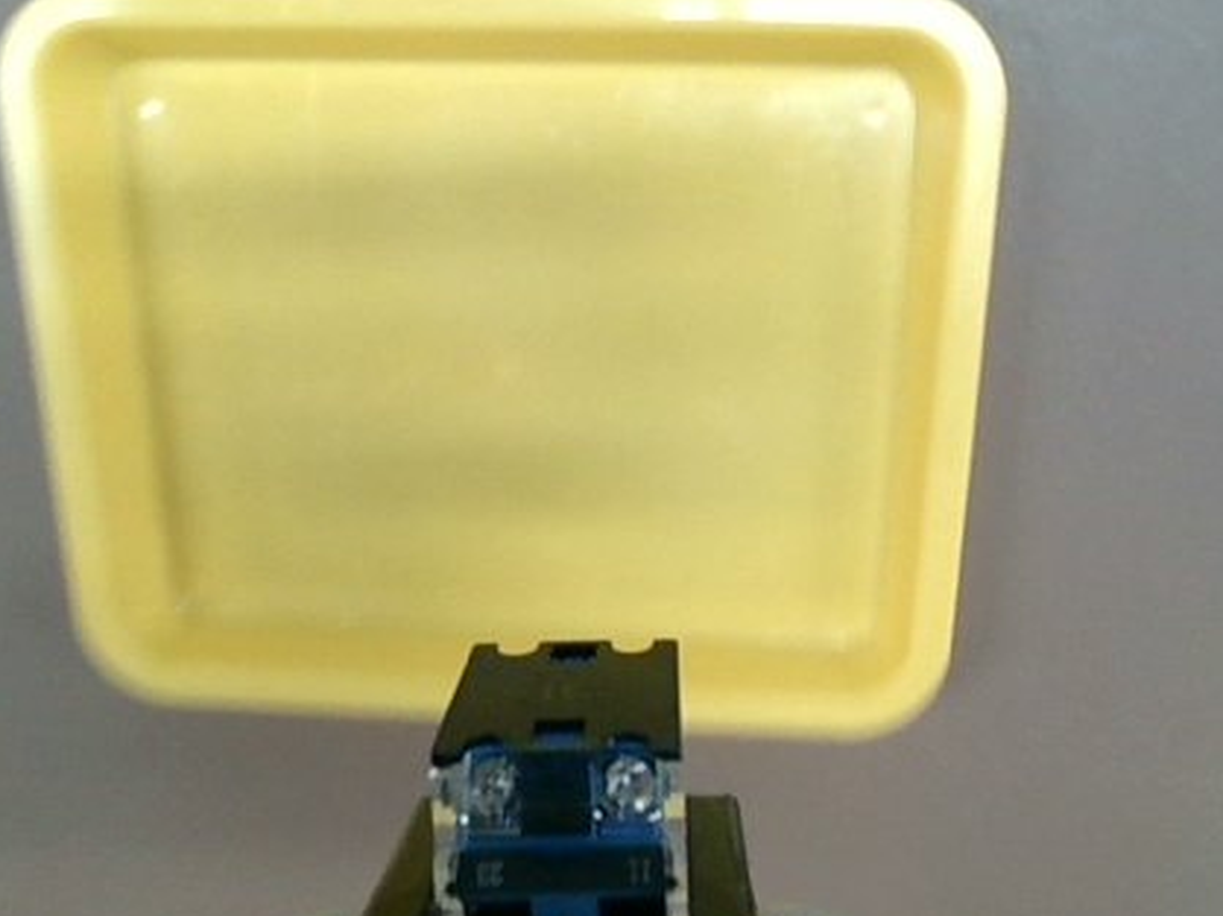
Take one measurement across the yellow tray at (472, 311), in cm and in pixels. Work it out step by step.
True size ≈ 33.1 cm
Edge pixels: (35, 349), (977, 362)
Size in pixels = √((977 - 35)² + (362 - 349)²) = 942 px
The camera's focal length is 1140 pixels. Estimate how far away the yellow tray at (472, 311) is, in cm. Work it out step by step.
Distance from the camera = focal length × true size / size in pixels = 1140 × 33.1 / 942 = 40.1 cm
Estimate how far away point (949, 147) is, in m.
0.367
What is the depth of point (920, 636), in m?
0.412
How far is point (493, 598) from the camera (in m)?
0.449
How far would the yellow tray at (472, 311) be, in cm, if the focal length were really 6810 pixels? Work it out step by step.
Distance from the camera = focal length × true size / size in pixels = 6810 × 33.1 / 942 = 239.3 cm
